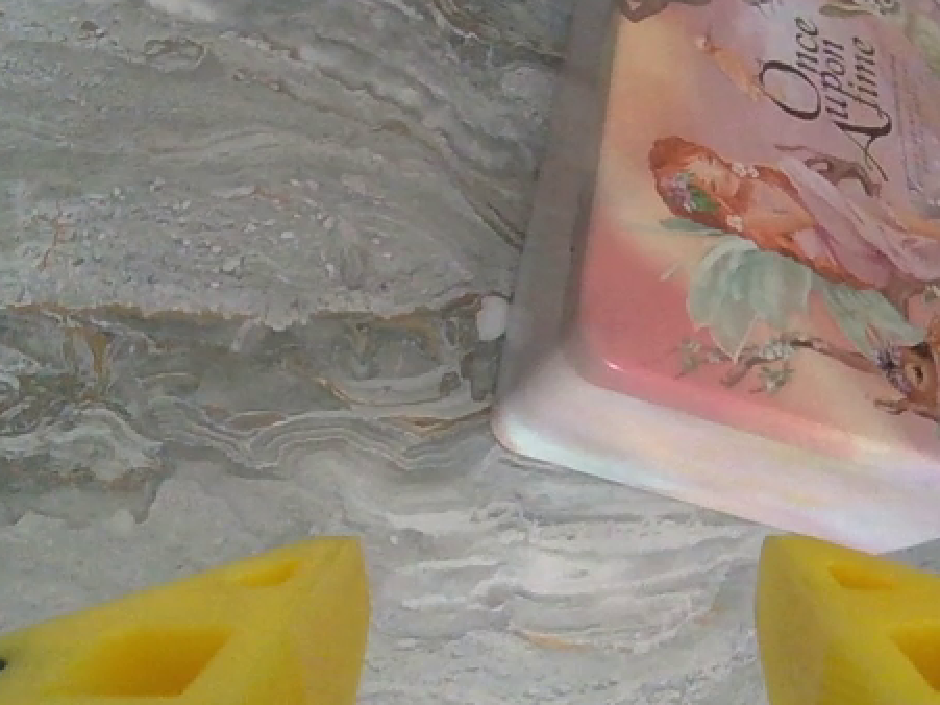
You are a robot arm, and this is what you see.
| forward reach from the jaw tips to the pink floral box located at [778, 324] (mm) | 143 |
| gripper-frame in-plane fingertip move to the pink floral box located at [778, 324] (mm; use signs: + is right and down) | (64, 45) |
